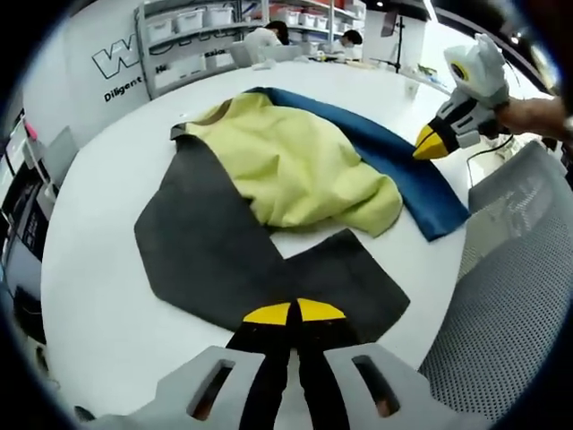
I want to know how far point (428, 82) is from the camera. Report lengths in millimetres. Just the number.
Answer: 1849
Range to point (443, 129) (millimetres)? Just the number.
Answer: 160
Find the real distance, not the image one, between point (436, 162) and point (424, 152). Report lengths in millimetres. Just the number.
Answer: 100
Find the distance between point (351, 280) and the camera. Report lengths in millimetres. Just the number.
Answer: 133
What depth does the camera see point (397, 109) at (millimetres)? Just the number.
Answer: 393
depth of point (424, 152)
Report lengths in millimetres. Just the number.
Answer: 183
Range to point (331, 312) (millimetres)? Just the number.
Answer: 90
